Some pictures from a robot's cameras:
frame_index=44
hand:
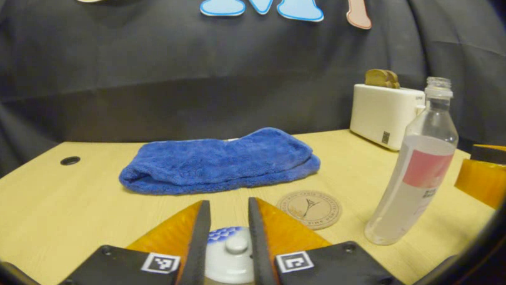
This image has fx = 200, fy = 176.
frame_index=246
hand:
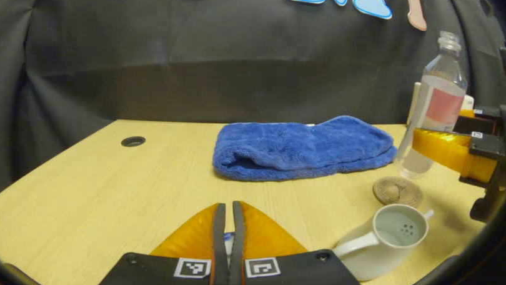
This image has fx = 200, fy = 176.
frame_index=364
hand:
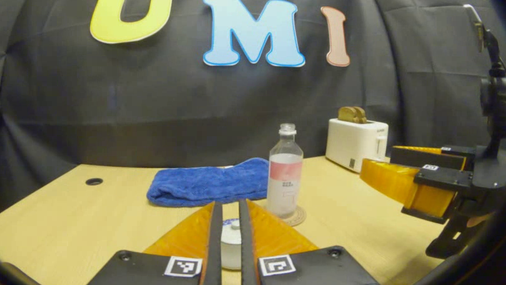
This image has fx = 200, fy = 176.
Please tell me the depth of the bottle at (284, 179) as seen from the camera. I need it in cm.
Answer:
34.7
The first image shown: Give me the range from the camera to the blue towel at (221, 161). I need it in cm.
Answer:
37.1
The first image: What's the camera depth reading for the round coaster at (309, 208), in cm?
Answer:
26.4
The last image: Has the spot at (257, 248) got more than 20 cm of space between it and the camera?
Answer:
no
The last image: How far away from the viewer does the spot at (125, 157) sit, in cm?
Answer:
60.0
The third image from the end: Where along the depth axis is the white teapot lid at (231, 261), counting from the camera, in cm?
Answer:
9.4
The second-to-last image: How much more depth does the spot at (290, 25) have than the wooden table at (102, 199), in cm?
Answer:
22.3
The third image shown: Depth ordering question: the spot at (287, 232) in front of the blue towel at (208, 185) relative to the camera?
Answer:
yes
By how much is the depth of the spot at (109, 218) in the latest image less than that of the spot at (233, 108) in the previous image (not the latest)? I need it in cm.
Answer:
21.3
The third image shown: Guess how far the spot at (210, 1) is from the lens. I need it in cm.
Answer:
55.4
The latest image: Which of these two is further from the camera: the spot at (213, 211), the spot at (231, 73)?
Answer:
spot at (231, 73)
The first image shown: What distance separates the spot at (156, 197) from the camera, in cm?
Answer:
28.9
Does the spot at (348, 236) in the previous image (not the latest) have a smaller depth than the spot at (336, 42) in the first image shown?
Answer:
yes
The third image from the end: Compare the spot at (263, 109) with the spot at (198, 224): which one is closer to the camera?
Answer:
spot at (198, 224)
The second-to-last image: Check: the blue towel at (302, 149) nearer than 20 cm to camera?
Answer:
no
